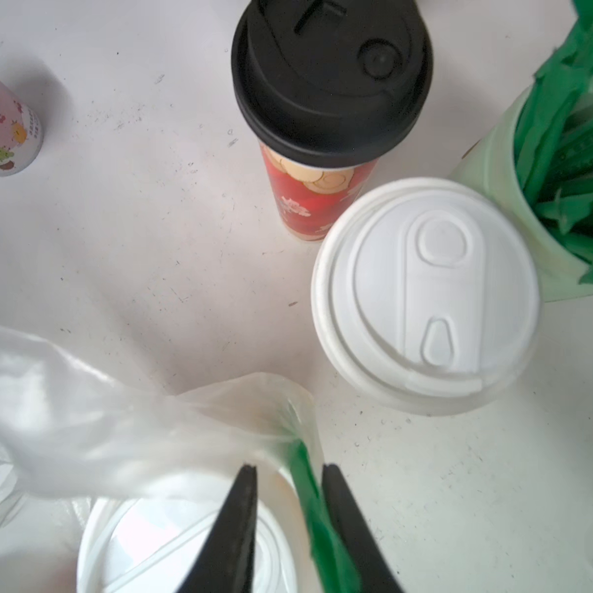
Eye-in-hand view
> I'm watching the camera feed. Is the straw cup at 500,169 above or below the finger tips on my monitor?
Above
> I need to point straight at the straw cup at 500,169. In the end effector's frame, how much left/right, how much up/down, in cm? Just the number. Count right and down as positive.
(10.0, -6.6)
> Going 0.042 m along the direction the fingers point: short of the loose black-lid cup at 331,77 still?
Yes
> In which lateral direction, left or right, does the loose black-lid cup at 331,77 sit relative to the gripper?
right
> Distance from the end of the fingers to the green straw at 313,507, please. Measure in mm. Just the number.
9
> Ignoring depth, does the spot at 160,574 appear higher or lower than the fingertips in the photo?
Lower
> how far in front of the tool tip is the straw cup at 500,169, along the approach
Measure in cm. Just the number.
10.6
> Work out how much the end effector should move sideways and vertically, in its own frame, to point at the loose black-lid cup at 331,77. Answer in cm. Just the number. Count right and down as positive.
(1.5, -10.0)
